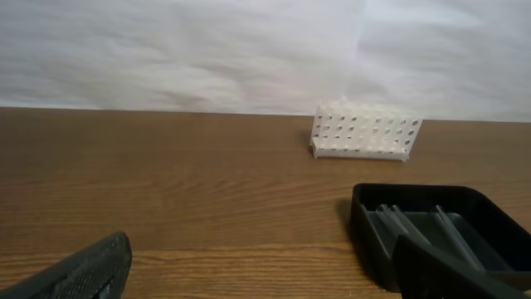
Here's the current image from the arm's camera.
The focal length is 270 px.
The overall length of the pale plastic rack works out to 19.0 centimetres.
The span of the pale plastic rack from edge to edge is 9.9 centimetres.
The depth at the pale plastic rack is 47.6 centimetres.
